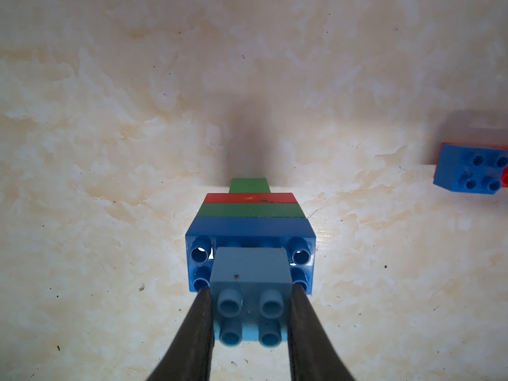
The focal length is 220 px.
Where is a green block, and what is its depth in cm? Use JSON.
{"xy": [210, 210], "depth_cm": 13.9}
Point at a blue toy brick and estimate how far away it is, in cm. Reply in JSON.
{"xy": [469, 169], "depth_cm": 16.1}
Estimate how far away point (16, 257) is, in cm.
21.7
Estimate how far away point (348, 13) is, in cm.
17.0
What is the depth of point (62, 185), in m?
0.200
